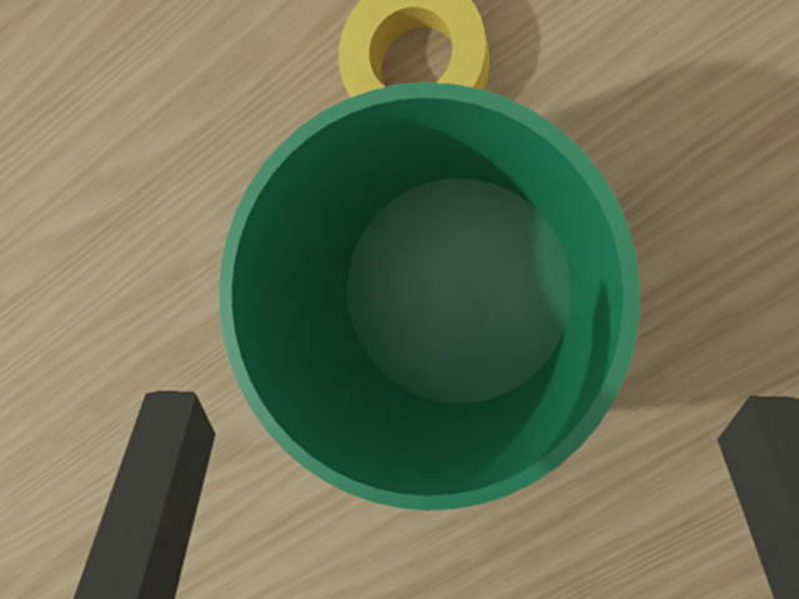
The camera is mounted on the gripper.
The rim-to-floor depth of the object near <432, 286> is 3.2 inches.
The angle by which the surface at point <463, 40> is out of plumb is 90°.
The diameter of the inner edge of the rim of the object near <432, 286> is 4.2 inches.
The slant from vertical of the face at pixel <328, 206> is 7°.
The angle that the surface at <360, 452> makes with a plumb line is 2°.
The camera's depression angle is 77°.
